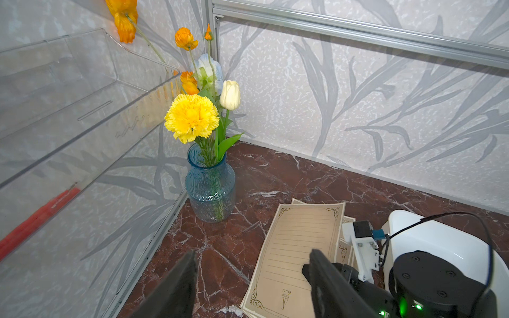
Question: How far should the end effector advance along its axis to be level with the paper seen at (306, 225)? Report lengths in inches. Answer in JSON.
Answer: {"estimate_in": 11.8}

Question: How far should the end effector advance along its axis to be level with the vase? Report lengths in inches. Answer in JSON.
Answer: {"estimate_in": 10.2}

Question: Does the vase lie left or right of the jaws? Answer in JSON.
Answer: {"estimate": "left"}

